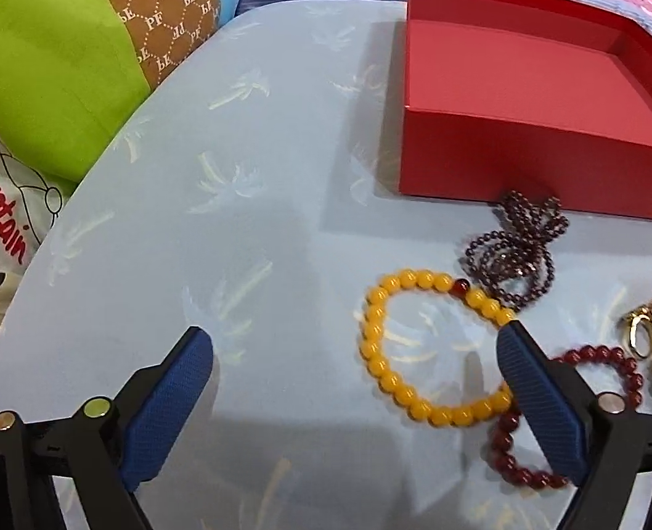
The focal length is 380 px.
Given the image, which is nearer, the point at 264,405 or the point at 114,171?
the point at 264,405

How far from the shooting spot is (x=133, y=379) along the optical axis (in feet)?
0.285

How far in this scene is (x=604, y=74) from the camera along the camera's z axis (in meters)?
0.236

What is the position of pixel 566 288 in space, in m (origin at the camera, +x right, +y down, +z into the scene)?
(0.103, 0.013, 0.140)

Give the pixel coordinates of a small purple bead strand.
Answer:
(517, 243)

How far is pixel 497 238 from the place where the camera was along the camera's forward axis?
152 mm

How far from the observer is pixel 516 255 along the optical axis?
0.146m

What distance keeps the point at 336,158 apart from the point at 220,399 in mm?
130

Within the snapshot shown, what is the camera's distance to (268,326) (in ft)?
0.476

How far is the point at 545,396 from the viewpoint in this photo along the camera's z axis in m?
0.078

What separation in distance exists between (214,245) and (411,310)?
0.297ft

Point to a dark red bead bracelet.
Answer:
(598, 355)

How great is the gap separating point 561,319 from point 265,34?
322mm

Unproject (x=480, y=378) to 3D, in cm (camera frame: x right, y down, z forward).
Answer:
(5.5, 4.3, 12.6)

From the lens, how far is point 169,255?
6.54 inches

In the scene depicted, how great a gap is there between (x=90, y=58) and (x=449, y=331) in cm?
27.8

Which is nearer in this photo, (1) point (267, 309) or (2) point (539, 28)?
(1) point (267, 309)

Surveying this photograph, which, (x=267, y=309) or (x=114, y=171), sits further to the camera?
(x=114, y=171)

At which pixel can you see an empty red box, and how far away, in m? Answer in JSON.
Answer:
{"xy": [548, 163], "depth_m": 0.137}

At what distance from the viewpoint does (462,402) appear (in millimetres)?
122

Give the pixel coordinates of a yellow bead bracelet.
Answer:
(383,366)
